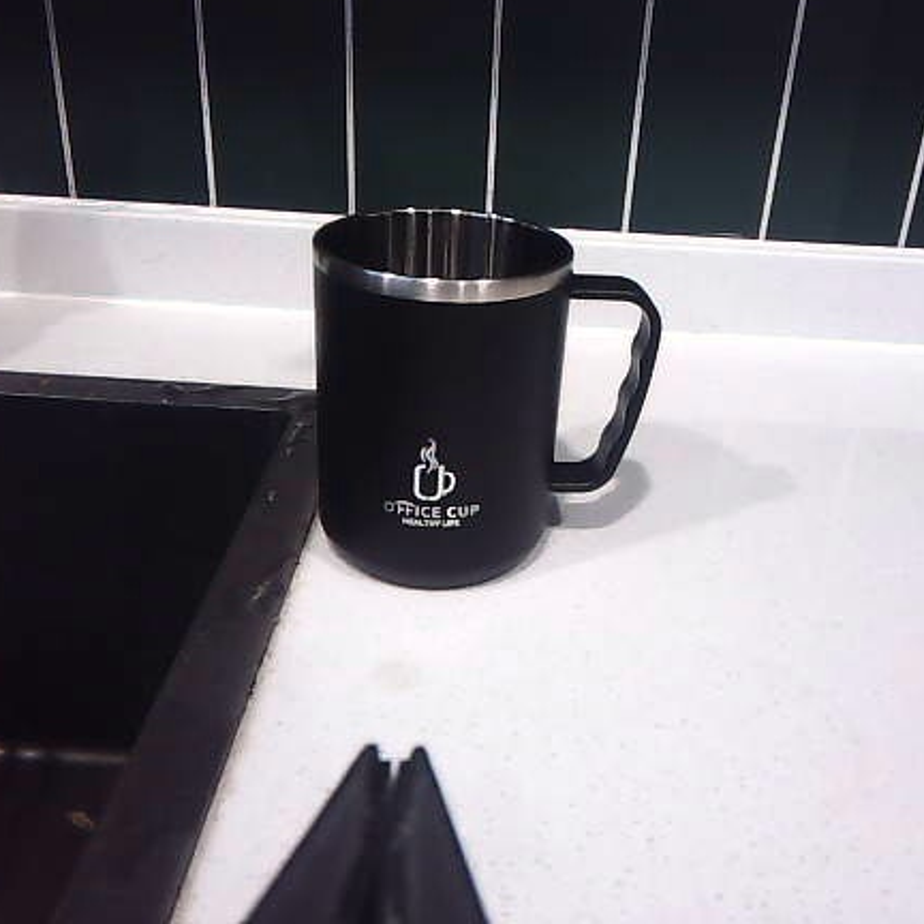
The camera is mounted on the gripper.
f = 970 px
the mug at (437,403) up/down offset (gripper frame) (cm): down: 7
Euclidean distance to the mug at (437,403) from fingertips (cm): 20
